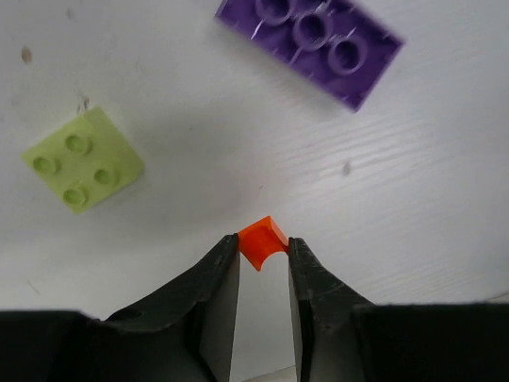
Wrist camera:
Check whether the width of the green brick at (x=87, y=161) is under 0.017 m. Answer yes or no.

no

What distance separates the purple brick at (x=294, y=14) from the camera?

It's roughly 0.131 m from the lens.

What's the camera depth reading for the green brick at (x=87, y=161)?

I'd estimate 0.145 m.

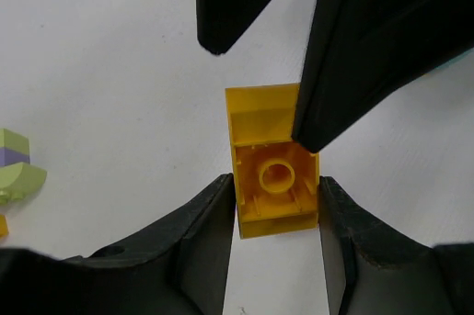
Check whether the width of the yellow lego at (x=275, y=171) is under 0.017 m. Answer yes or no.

no

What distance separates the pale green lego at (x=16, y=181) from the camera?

It's roughly 0.308 m from the lens.

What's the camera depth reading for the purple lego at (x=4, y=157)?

I'd estimate 0.313 m.

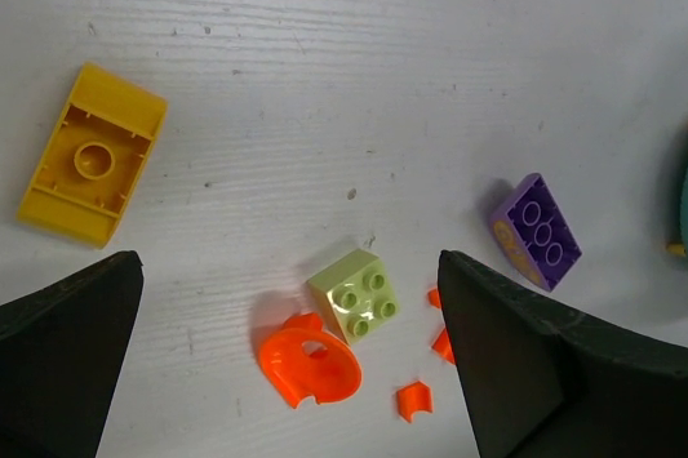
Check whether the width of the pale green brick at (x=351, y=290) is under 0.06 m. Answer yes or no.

yes

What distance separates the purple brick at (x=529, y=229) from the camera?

It's roughly 0.273 m from the lens.

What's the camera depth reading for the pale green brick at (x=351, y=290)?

I'd estimate 0.225 m.

